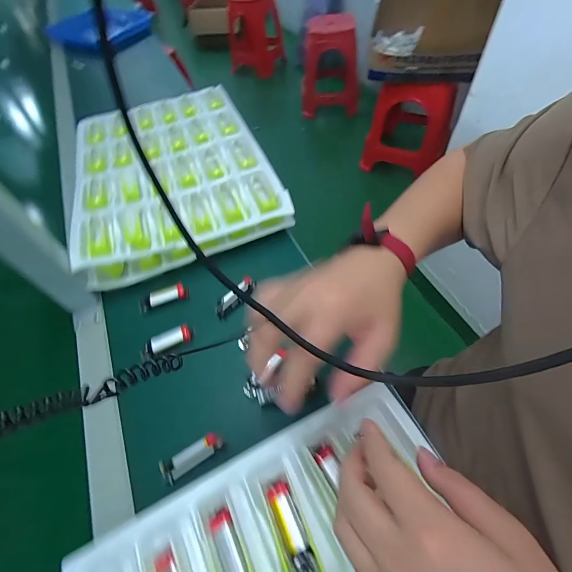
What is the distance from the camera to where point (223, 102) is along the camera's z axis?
675 mm

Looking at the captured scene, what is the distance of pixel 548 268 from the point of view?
0.22m

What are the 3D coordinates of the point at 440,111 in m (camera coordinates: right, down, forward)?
(0.720, -0.813, 1.476)

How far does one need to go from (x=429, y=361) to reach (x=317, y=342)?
1107mm

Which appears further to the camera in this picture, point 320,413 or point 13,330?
point 13,330

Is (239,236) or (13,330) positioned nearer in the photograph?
(239,236)

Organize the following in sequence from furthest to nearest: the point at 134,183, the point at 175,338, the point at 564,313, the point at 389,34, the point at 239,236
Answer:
1. the point at 389,34
2. the point at 134,183
3. the point at 239,236
4. the point at 175,338
5. the point at 564,313

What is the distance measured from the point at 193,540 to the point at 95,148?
655 mm

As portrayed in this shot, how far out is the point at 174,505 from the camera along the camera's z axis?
10.78 inches

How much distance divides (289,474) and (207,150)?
0.53 m

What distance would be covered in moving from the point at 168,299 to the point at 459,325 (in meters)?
1.12

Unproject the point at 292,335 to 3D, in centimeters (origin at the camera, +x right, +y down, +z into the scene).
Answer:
(0.5, 3.4, 21.4)

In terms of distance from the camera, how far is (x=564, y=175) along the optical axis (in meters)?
0.22

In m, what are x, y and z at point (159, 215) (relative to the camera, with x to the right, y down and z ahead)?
(-0.198, -0.110, 0.497)

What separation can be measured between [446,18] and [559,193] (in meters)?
1.27

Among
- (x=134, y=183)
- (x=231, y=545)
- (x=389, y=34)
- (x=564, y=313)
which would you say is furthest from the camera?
(x=389, y=34)

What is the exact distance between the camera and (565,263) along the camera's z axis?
0.693 ft

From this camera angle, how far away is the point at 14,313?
0.55 m

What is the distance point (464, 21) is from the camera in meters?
1.10

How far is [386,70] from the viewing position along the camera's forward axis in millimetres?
1279

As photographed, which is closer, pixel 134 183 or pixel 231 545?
pixel 231 545

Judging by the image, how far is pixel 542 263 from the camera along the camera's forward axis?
0.755 ft
